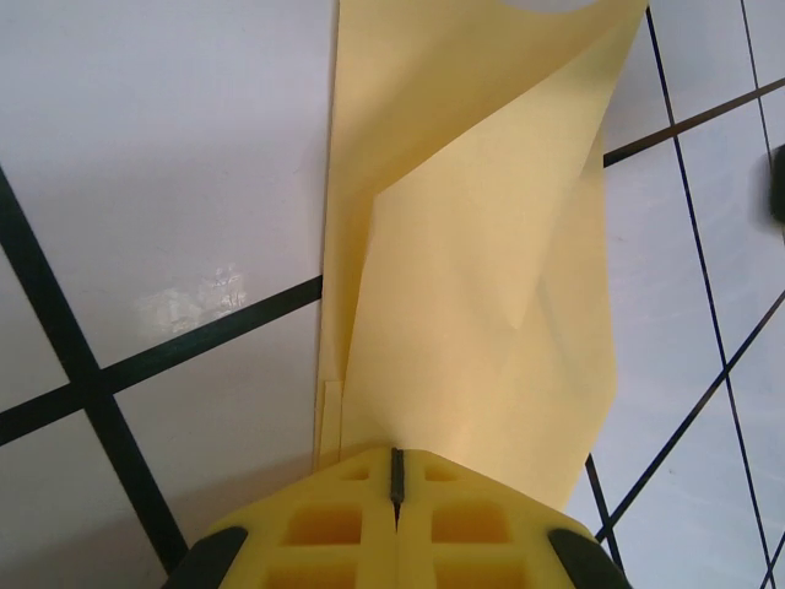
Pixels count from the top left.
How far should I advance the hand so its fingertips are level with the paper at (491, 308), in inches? 1.2 inches
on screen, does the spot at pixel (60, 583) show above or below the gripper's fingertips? below
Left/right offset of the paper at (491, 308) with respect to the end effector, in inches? right 0.9 inches
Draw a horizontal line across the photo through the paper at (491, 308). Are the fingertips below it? yes
